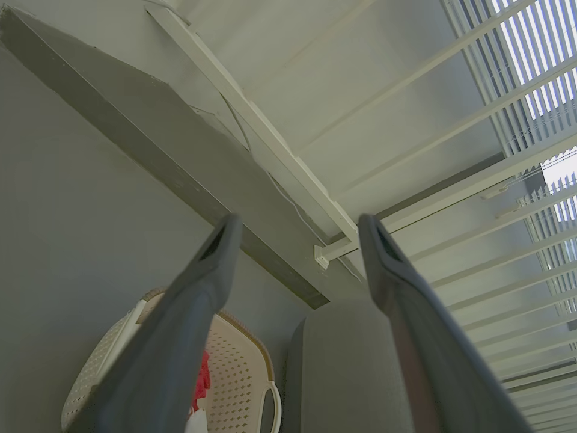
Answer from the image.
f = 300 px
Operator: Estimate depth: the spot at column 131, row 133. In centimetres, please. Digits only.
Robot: 64.8
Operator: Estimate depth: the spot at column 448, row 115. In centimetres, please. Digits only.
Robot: 97.8
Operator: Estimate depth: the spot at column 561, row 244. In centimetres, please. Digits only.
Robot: 103.2
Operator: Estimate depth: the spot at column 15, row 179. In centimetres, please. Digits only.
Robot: 46.3
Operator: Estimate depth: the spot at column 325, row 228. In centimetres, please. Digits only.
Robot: 122.3
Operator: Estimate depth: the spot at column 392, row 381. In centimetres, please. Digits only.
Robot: 55.0
